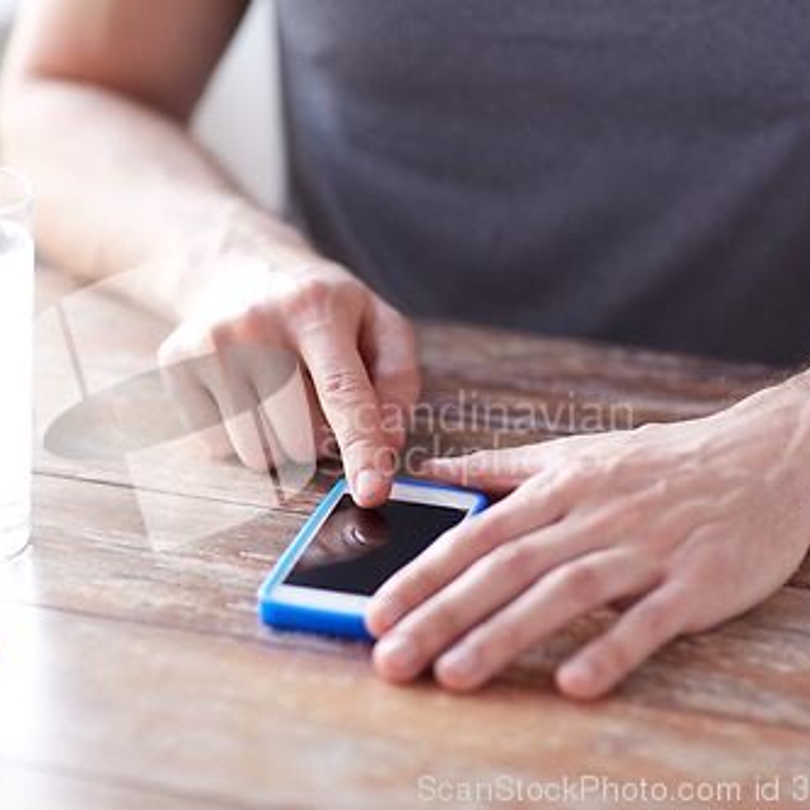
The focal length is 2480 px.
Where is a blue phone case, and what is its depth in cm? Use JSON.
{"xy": [315, 614], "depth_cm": 88.2}
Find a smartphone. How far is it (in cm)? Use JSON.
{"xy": [356, 553], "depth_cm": 92.0}
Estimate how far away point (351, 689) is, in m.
0.851
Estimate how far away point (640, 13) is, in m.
1.265
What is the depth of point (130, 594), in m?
0.909
